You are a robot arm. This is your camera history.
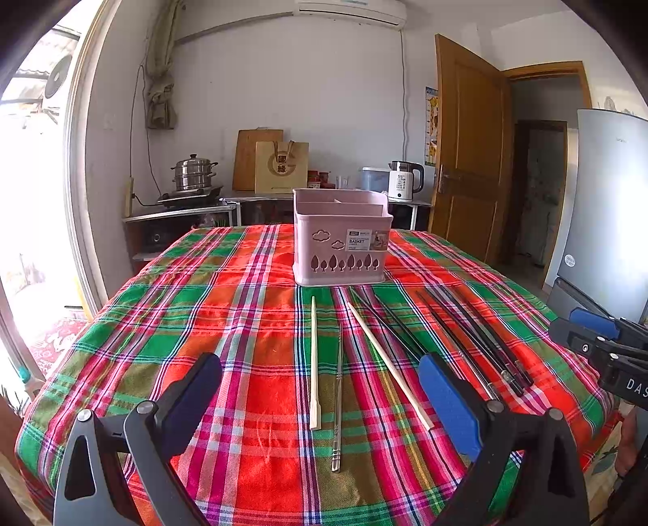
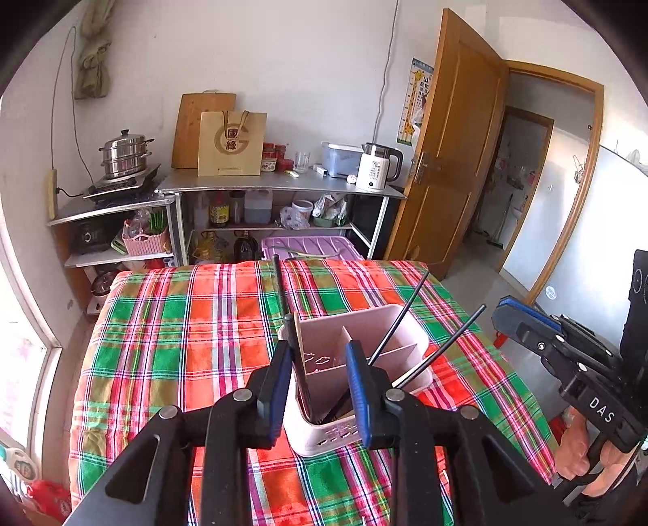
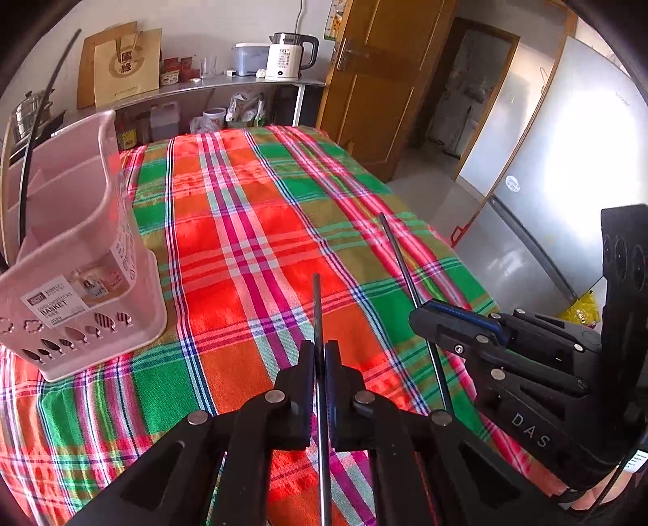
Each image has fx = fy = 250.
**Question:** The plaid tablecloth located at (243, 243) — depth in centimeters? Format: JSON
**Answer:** {"answer_cm": 22}

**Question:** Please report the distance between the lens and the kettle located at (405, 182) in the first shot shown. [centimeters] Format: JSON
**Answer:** {"answer_cm": 127}

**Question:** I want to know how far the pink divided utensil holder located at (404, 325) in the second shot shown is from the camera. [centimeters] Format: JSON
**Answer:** {"answer_cm": 27}

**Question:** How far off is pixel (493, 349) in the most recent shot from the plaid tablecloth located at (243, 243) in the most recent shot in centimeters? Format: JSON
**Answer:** {"answer_cm": 21}

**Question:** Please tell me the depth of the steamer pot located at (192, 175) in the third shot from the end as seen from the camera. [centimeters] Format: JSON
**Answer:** {"answer_cm": 122}

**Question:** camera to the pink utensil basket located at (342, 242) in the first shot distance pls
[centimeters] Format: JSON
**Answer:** {"answer_cm": 36}

